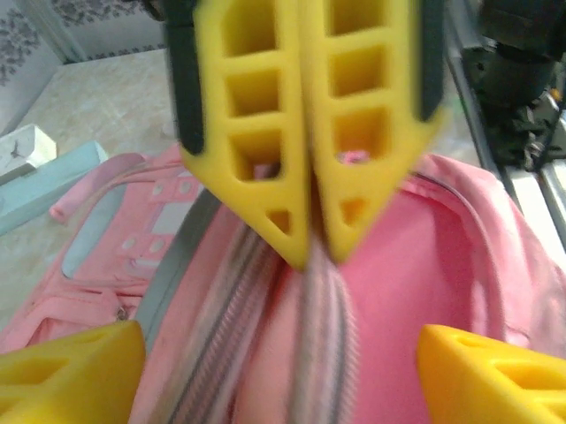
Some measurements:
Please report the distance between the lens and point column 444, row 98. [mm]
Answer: Around 66 millimetres.
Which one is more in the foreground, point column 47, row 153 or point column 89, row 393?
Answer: Point column 89, row 393 is in front.
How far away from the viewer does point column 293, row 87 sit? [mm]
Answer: About 66 millimetres.
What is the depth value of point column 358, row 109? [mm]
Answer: It's roughly 66 millimetres from the lens.
